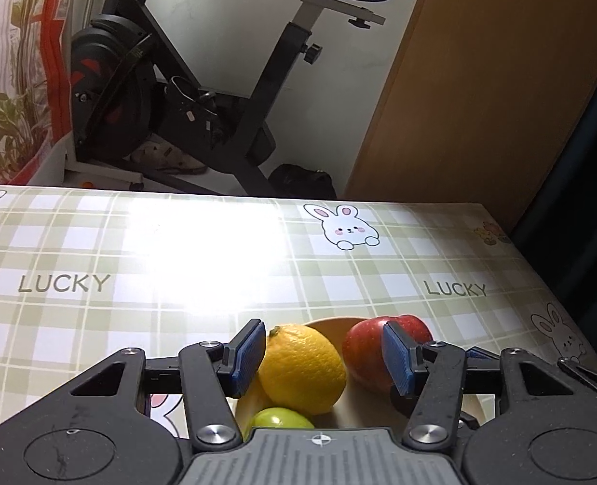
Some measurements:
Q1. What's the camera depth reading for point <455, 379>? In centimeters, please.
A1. 7.8 centimetres

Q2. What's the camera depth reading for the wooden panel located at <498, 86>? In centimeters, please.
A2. 43.9 centimetres

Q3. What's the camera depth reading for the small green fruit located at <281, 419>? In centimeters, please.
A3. 19.1 centimetres

